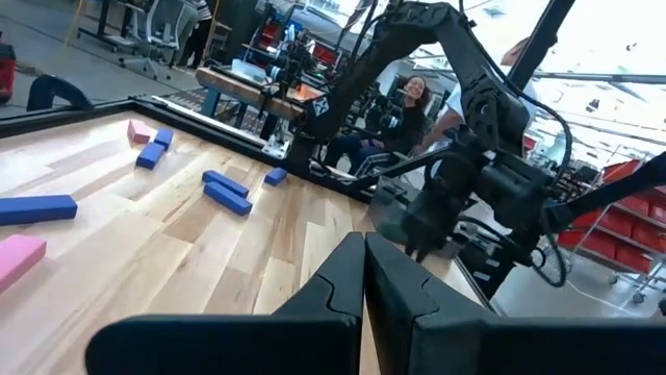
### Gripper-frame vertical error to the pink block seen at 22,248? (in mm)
Down: 82 mm.

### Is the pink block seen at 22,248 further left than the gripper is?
Yep.

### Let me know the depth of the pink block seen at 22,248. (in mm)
272 mm.

